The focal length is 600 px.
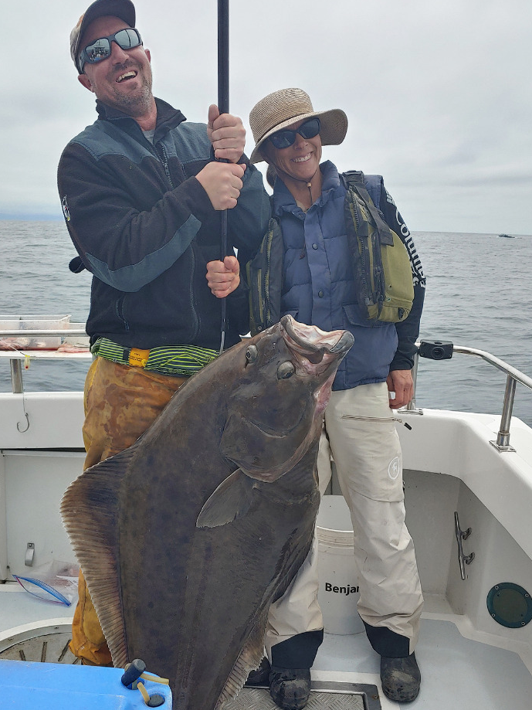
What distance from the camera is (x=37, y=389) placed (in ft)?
39.0

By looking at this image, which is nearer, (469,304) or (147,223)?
(147,223)

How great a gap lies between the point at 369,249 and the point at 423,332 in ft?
52.3

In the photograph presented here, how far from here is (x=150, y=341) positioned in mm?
2184

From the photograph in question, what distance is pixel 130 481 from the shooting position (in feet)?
5.57

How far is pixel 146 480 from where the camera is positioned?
168 cm

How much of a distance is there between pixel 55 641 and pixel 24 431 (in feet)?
3.86

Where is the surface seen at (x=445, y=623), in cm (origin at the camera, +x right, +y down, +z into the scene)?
(96, 145, 325)

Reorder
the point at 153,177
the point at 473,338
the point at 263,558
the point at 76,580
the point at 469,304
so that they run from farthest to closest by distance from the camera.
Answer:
1. the point at 469,304
2. the point at 473,338
3. the point at 76,580
4. the point at 153,177
5. the point at 263,558

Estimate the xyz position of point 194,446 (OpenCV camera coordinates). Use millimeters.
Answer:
(-194, 246, 1619)

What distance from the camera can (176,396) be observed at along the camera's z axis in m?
1.66

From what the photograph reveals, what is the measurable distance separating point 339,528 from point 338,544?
0.35m

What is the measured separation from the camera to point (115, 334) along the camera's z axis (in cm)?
222

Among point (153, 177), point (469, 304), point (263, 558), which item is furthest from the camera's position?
point (469, 304)

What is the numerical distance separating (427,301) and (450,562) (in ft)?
78.2

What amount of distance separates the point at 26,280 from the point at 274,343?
27192 mm

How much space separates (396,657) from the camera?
9.06 ft

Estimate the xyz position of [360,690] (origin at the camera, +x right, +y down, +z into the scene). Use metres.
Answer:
(0.43, 1.52, 2.72)

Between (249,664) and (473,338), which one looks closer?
(249,664)

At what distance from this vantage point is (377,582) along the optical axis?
8.84 feet

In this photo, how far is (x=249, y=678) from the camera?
2714 millimetres

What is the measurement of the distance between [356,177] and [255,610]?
1.92 meters

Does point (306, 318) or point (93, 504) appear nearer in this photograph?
point (93, 504)
